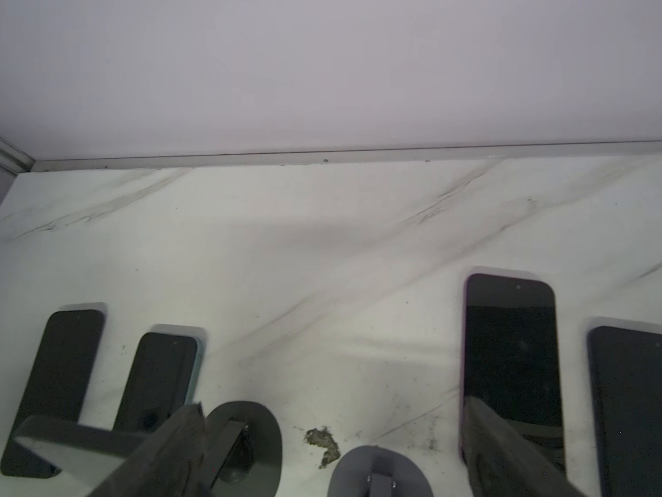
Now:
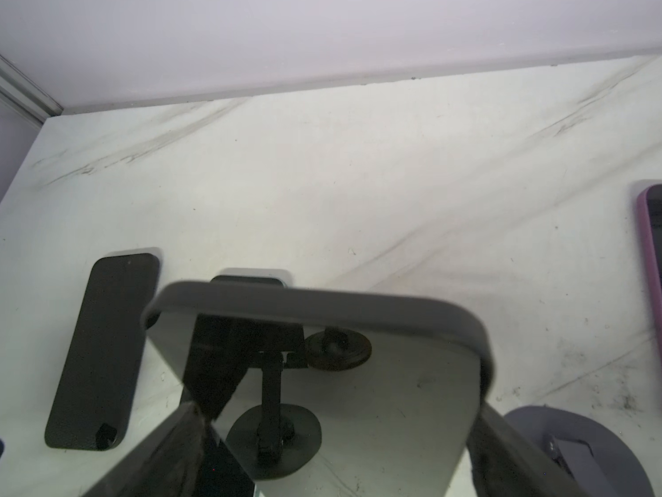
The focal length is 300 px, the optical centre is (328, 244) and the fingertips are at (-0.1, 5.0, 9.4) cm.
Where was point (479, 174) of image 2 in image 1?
[358, 252]
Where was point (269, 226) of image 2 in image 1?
[194, 289]
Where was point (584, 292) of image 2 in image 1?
[417, 356]
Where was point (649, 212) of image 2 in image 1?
[467, 296]
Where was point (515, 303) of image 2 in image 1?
[368, 364]
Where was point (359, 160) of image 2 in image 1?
[271, 234]
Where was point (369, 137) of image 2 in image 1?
[281, 214]
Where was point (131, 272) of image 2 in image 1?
[79, 326]
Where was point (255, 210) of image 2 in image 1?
[185, 273]
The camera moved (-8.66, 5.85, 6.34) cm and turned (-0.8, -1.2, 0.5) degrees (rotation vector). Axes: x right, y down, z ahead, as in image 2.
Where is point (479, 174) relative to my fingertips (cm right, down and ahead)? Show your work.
Same point in image 1: (358, 252)
Lens distortion: small
Corrected for the turn = (358, 252) rotated by (0.8, 1.2, -0.5) degrees = (364, 248)
Shift in x = 364 - 479 = -115 px
Pixels from centre = 364 - 328 = 36 px
Depth = (focal length · move right - pixels from centre · move ahead) / shift = (300 · (-8.66) - 36 · 6.34) / (-115) = (-2598 - 228.24) / (-115) = -2826.24 / (-115) = 24.6 cm
Right of the camera ≈ 12.4 cm
Down from the camera ≈ -5.4 cm
From the fingertips = (right, down, depth) - fingertips = (12.4, -5.4, 24.6) - (-0.1, 5.0, 9.4) = (12.5, -10.4, 15.2) cm
Between the fingers? no
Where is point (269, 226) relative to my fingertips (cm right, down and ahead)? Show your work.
Same point in image 1: (194, 289)
Lens distortion: small
Corrected for the turn = (194, 289) rotated by (0.8, 1.2, -0.5) degrees = (202, 285)
Shift in x = 202 - 269 = -67 px
Pixels from centre = 202 - 328 = -126 px
Depth = (focal length · move right - pixels from centre · move ahead) / shift = (300 · (-8.66) - (-126) · 6.34) / (-67) = (-2598 - (-798.84)) / (-67) = -1799.16 / (-67) = 26.9 cm
Right of the camera = (x - centre x) · depth / focal length = (269 - 328) · 26.9 / 300 = -5.3 cm
Down from the camera = (y - centre y) · depth / focal length = (226 - 244) · 26.9 / 300 = -1.6 cm
From the fingertips = (right, down, depth) - fingertips = (-5.3, -1.6, 26.9) - (-0.1, 5.0, 9.4) = (-5.2, -6.6, 17.5) cm
Between the fingers? no
